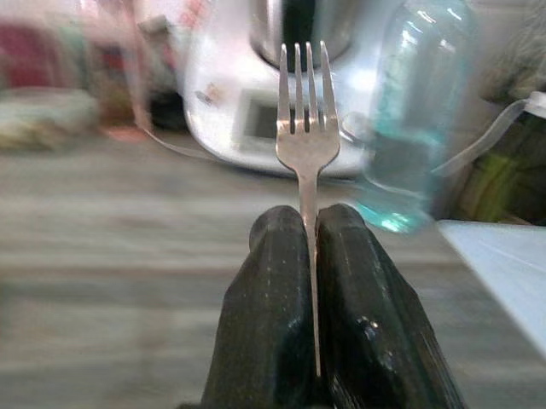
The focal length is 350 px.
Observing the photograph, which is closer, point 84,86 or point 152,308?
point 152,308

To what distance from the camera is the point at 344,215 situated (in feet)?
0.289

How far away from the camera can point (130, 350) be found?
191 mm

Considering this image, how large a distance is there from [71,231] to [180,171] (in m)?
0.180

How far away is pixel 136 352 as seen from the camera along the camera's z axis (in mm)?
191

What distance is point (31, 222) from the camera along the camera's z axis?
31.1 centimetres

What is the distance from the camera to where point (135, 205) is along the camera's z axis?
14.08 inches

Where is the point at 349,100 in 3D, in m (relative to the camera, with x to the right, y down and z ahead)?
(0.104, -0.132, 0.454)

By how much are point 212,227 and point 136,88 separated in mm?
359

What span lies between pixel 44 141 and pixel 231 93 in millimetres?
265

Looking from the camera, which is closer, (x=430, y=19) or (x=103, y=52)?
(x=430, y=19)

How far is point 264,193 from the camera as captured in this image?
411 millimetres

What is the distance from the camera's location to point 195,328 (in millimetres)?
210

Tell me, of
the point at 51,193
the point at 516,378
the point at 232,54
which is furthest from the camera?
the point at 232,54

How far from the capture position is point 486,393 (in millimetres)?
182

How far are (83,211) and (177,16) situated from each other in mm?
437

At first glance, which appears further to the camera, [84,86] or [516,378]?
[84,86]

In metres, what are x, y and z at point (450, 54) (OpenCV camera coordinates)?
(0.154, -0.124, 0.292)

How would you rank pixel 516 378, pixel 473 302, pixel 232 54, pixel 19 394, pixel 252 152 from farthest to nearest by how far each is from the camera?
pixel 232 54 → pixel 252 152 → pixel 473 302 → pixel 516 378 → pixel 19 394

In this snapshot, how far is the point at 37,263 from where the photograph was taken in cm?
25.6

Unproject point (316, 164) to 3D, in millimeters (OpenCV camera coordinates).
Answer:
(15, -12, 119)

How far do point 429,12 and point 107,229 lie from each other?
338mm
